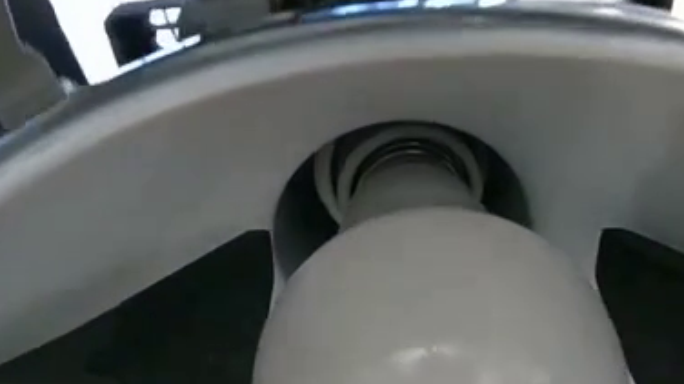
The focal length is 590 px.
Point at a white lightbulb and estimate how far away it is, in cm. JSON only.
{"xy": [428, 343], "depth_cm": 6.9}
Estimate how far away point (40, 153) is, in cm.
6.4
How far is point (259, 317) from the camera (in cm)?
9.6
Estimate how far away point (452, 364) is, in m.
0.068
